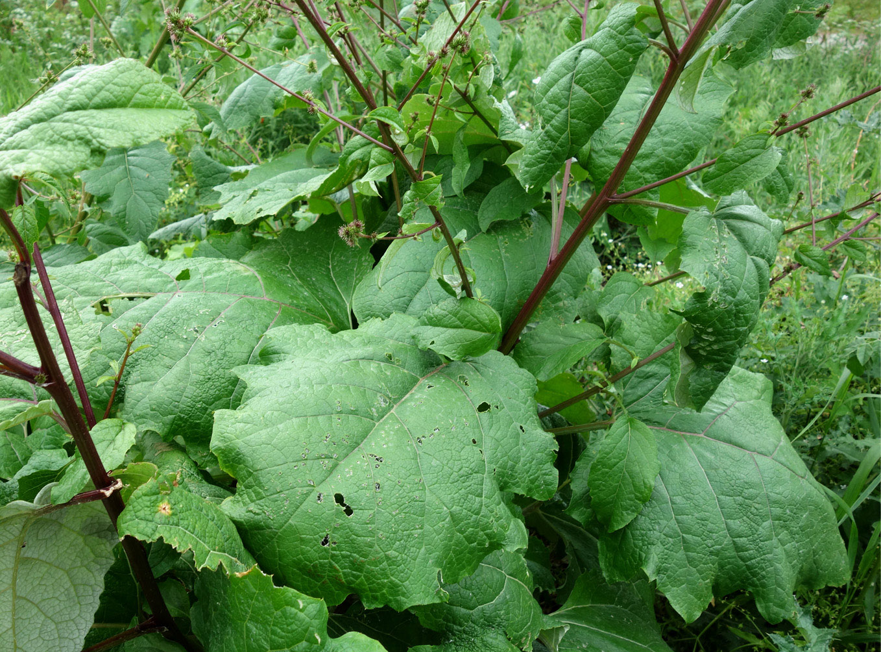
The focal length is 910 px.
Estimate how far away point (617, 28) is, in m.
0.65
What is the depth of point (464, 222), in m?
0.92
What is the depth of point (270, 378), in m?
0.72
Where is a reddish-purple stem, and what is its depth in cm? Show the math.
Location: (63, 334)
Opposite edges: (34, 245), (93, 426)
Apparent size = √((93 - 34)² + (426 - 245)²) = 190 px
Actual size ≈ 13.0 cm
Depth = focal length · actual size / apparent size = 910 · 13.0 / 190 = 62.3 cm
